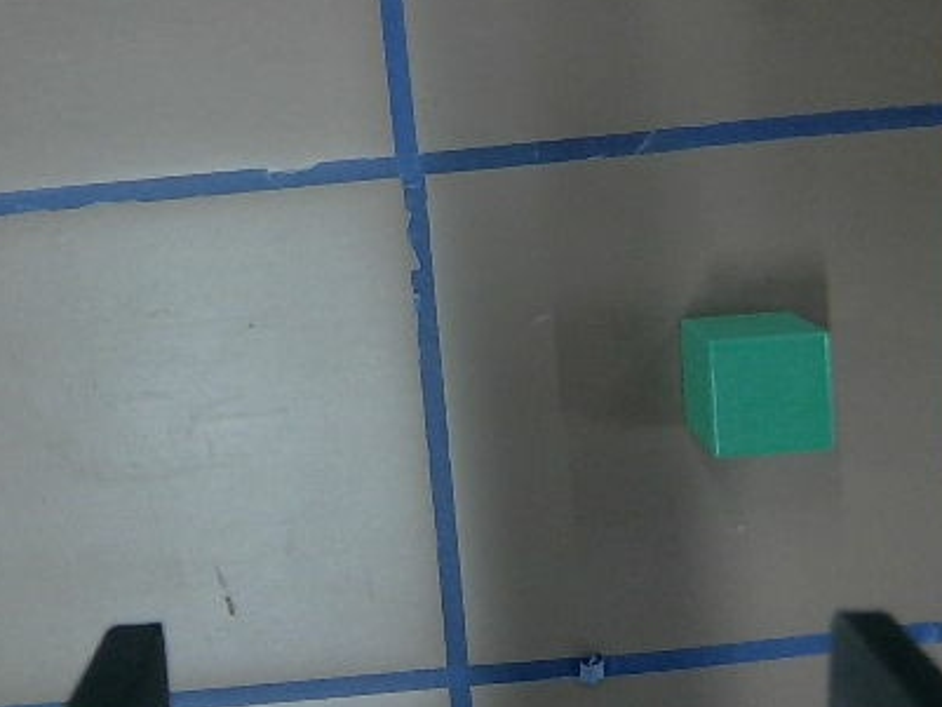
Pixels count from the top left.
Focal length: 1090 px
Tell me how far into the scene the green cube at (757, 369) sits, measured from the camera.
A. 17.2 in
B. 178.5 in
C. 81.8 in
D. 37.5 in
A

what sideways move puts the gripper in line with the green cube at (757, 369)?
A. right 5.0 in
B. left 5.0 in
A

